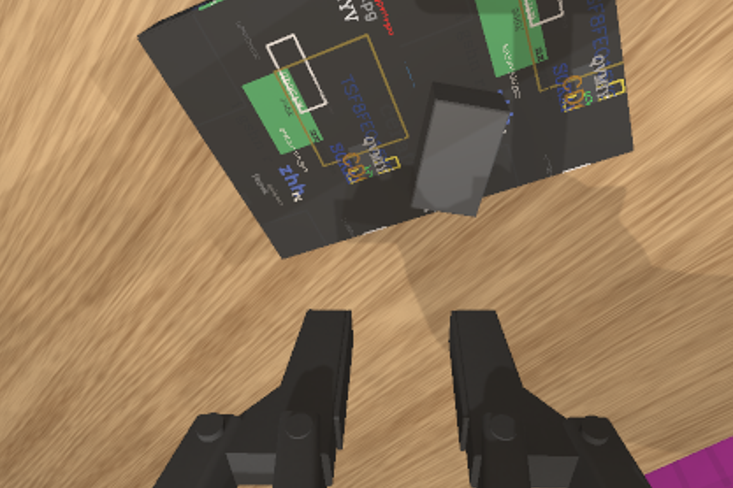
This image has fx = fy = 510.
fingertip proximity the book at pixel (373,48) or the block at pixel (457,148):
the block
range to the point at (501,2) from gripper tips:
14.7 centimeters
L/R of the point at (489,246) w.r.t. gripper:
right
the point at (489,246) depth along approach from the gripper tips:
16.2 centimeters
